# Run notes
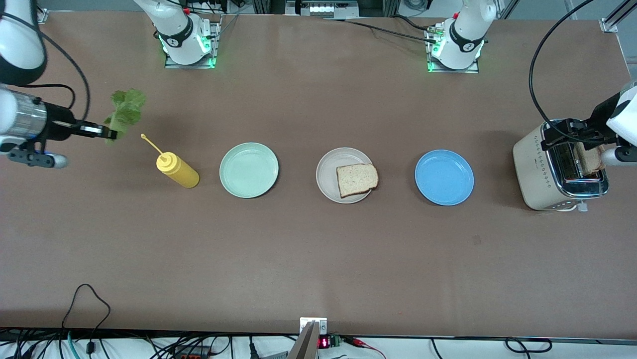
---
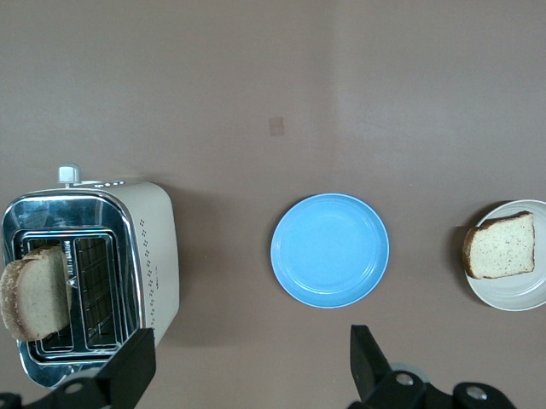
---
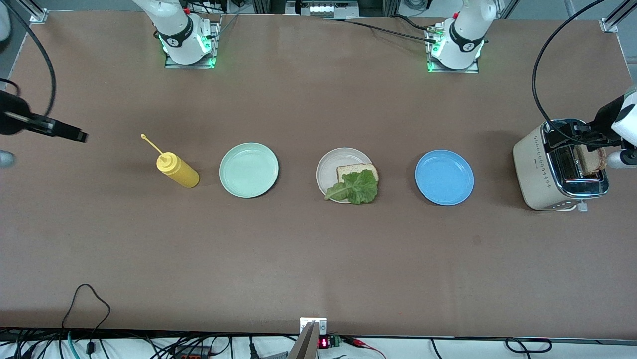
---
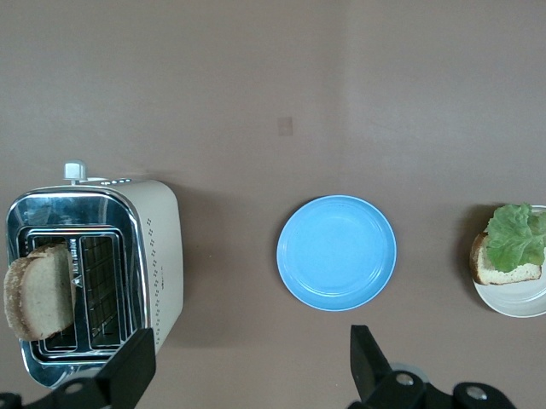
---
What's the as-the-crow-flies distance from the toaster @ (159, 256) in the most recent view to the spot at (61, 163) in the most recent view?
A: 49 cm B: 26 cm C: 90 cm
B
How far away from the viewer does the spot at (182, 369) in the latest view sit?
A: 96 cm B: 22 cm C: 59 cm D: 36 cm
C
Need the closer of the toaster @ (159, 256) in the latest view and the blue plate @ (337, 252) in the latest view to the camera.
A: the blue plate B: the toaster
B
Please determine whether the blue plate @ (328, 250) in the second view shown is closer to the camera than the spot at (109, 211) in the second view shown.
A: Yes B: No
B
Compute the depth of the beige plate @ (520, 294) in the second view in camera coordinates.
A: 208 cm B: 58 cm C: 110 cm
B
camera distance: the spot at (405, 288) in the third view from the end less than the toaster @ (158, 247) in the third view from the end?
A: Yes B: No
B
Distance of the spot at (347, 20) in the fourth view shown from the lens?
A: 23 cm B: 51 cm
B
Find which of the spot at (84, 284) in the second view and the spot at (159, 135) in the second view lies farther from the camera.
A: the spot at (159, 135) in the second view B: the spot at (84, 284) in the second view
A
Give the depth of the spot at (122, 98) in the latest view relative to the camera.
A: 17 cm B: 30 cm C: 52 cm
C
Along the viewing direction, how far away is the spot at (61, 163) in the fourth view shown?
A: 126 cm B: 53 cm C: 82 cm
B
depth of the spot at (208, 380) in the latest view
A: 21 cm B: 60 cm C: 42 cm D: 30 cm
B
